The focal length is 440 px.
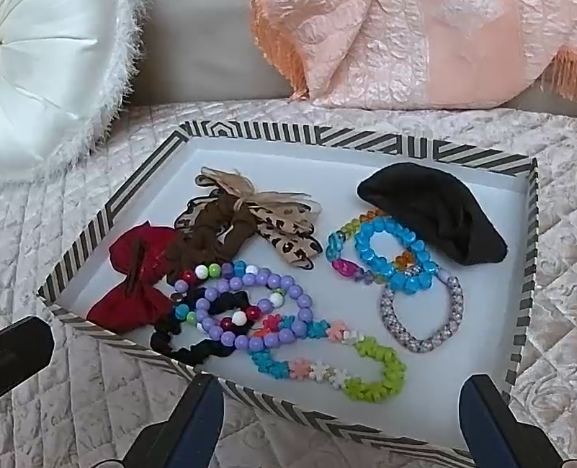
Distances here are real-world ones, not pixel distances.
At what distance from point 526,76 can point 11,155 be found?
0.589m

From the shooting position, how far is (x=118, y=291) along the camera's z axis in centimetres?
31.2

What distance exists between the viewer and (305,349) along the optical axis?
26.2 centimetres

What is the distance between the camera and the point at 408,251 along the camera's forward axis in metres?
0.294

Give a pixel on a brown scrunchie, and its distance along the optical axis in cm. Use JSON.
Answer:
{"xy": [252, 212], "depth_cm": 32.7}

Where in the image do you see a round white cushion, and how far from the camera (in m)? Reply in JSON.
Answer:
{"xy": [36, 40], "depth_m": 0.428}

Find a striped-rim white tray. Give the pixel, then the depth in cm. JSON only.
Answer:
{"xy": [525, 299], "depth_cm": 22.3}

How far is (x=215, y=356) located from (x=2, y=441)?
0.615 feet

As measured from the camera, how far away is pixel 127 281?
0.316m

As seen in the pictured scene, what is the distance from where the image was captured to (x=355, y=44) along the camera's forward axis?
17.07 inches

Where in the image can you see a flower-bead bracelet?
(338, 371)

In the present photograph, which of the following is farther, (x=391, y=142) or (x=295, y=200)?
(x=391, y=142)

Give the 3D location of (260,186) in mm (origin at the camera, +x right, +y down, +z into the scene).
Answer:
(-25, -42, 387)

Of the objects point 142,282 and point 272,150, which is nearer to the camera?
point 142,282

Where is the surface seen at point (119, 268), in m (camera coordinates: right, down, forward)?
(-0.140, 0.027, 0.348)

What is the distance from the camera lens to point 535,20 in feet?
1.056

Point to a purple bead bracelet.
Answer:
[252, 309]

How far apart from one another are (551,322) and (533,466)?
208mm

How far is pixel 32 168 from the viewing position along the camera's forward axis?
1.624 feet

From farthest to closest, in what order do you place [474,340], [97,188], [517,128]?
[97,188], [517,128], [474,340]

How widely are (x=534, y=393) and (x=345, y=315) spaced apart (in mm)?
126

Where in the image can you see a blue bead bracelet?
[392, 253]

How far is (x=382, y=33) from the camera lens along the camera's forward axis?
0.418 meters
